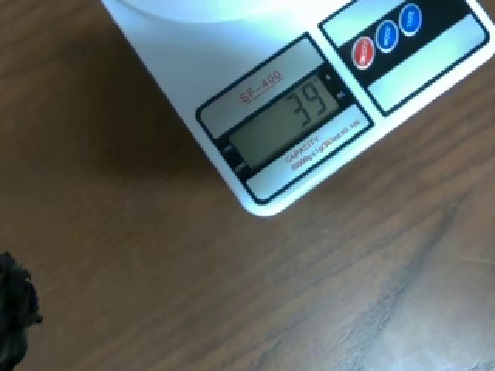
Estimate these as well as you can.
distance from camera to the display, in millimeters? Looks like 240 millimeters.
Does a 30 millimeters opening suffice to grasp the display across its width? yes
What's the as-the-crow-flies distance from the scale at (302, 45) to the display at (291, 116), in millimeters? 35 millimeters or so.
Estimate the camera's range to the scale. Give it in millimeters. Roughly 243 millimeters.
